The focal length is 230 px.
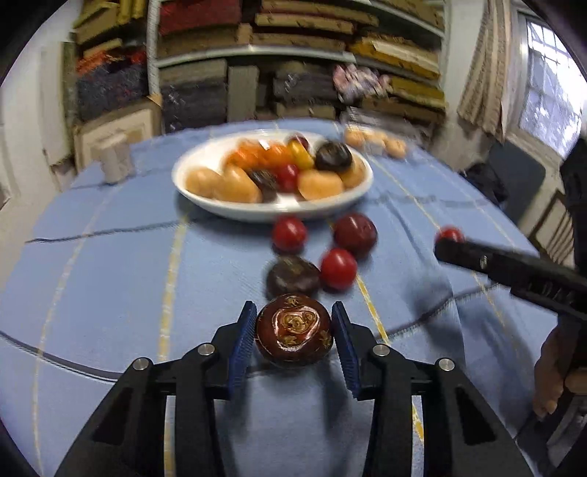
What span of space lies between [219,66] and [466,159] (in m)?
1.712

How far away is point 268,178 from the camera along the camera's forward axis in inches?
9.08

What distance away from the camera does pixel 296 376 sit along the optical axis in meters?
0.126

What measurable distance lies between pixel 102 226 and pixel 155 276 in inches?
5.65

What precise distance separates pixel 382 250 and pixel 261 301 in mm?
128

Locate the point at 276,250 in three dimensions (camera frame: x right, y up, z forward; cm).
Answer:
(-1.6, -0.1, 20.2)

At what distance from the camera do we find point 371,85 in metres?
1.038

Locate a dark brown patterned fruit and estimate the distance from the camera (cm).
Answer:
(294, 335), 10.4 cm

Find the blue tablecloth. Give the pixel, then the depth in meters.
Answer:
(110, 279), 0.161 meters

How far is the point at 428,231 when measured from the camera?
0.795 ft

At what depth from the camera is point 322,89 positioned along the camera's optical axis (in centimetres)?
108.9

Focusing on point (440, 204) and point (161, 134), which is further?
point (161, 134)

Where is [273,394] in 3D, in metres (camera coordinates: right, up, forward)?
(-0.013, -0.088, 0.117)

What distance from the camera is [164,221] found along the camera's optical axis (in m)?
0.224

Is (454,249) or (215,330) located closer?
(454,249)

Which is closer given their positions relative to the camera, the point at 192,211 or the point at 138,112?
the point at 192,211

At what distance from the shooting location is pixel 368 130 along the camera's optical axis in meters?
0.431

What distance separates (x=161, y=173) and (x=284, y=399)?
367 millimetres

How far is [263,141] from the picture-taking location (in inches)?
14.08
